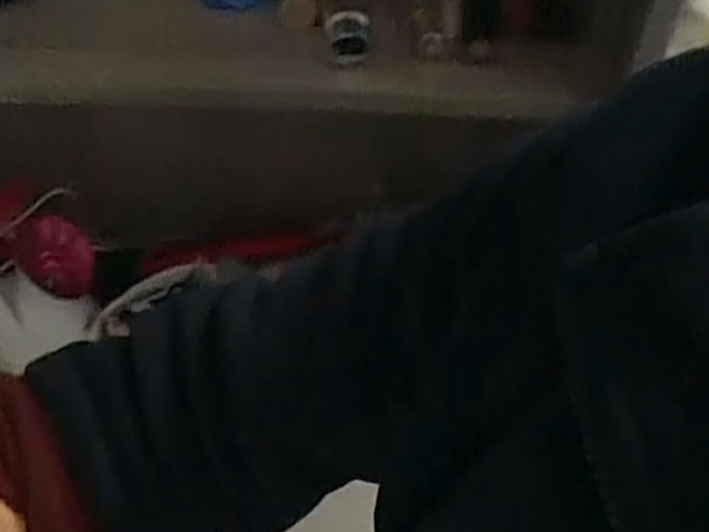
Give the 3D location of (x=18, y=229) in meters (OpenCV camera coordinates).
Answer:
(-0.324, -0.035, 0.732)

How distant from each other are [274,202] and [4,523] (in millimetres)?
583

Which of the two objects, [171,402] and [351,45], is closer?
[171,402]

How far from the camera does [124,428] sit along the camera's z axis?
1.073ft

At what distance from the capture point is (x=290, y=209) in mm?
866

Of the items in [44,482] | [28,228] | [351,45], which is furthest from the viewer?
[28,228]

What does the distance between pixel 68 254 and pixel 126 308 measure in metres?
0.087

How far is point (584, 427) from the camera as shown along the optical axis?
10.25 inches

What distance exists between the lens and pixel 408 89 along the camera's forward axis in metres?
0.472

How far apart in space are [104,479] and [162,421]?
0.035m

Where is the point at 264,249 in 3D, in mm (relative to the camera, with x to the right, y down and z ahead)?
(-100, -18, 851)

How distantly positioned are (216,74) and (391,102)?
0.123 m

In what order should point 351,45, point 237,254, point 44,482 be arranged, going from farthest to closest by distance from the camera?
1. point 237,254
2. point 351,45
3. point 44,482

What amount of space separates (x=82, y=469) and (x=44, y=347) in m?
0.463

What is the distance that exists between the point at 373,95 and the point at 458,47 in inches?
2.28

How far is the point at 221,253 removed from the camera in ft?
2.743

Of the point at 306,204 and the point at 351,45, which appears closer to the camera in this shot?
the point at 351,45

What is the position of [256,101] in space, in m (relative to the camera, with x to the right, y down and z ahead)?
(-0.061, -0.102, 0.481)

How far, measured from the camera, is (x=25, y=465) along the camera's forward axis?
0.312m

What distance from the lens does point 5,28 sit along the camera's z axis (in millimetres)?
507

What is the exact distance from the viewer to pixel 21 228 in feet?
2.396

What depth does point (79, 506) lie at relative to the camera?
0.321 meters
